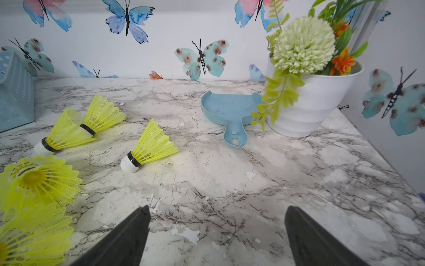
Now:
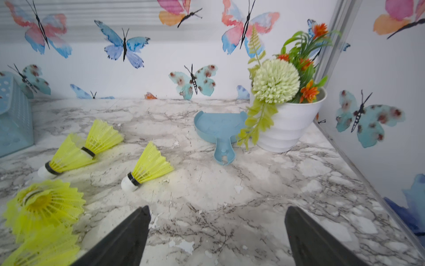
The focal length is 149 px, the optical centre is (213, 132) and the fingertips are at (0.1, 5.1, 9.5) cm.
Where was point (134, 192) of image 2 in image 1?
[135, 173]
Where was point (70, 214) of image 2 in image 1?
[66, 193]
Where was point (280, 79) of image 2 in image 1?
[311, 40]
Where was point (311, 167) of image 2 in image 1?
[335, 155]
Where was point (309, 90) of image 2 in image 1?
[343, 60]
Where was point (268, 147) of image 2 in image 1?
[285, 131]
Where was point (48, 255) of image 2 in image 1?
[39, 236]
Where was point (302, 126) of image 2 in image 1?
[330, 105]
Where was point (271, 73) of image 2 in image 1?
[299, 34]
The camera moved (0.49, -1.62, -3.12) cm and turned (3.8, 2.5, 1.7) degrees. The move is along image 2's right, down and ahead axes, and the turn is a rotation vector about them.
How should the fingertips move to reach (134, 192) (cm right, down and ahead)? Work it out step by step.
Same point in image 1: (135, 173)
Lens distortion: small
With the camera's turn undone = (135, 173) rotated by (-3.8, -2.5, -1.7) degrees = (126, 188)
Parallax in x = 126 - 134 = -8 px, too small to triangulate
Depth: about 24.7 cm
Right of the camera: about -13.1 cm
Down from the camera: about 9.3 cm
From the fingertips = (right, down, depth) - fingertips = (-13.1, 9.3, 24.7) - (0.1, 5.1, 9.5) = (-13.2, 4.2, 15.2) cm
Between the fingers? no
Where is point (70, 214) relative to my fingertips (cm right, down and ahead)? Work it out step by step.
Same point in image 1: (66, 193)
Lens distortion: small
With the camera's turn undone = (66, 193) rotated by (-3.8, -2.5, -1.7) degrees = (50, 213)
Parallax in x = 50 - 70 = -20 px
Pixels from centre = 50 - 213 = -163 px
Depth = (focal length * move right - pixels from centre * move ahead) / parallax = (149 * 0.49 - (-163) * (-3.12)) / (-20) = (73.01 - 508.56) / (-20) = -435.55 / (-20) = 21.8 cm
Right of the camera: about -20.9 cm
Down from the camera: about 11.2 cm
From the fingertips = (right, down, depth) - fingertips = (-20.9, 11.2, 21.8) - (0.1, 5.1, 9.5) = (-21.0, 6.1, 12.3) cm
Between the fingers? no
